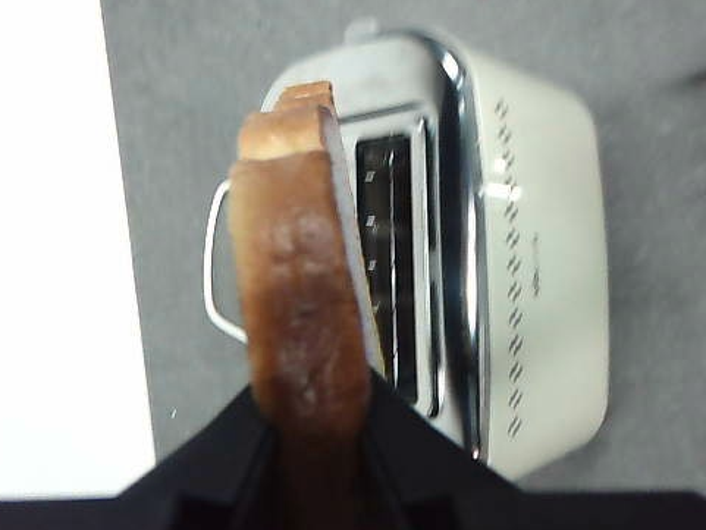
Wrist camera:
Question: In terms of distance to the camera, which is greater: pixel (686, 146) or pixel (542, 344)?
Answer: pixel (686, 146)

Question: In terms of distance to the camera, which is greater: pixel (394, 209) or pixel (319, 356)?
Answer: pixel (394, 209)

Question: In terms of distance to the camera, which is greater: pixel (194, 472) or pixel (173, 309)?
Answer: pixel (173, 309)

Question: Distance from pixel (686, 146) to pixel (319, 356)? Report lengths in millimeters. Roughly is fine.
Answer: approximately 396 mm

